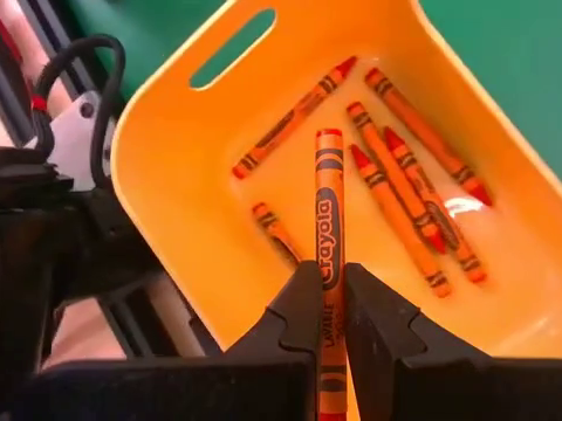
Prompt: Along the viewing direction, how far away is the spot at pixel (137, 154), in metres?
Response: 0.166 metres

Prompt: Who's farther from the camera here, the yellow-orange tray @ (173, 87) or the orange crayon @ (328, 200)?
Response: the yellow-orange tray

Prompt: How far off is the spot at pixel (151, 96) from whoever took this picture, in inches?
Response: 6.2 inches

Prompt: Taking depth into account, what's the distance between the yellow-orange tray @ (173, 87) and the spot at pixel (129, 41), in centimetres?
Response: 11.6 centimetres

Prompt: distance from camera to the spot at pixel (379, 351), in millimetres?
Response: 64 millimetres

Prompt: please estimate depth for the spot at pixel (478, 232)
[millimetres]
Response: 192 millimetres

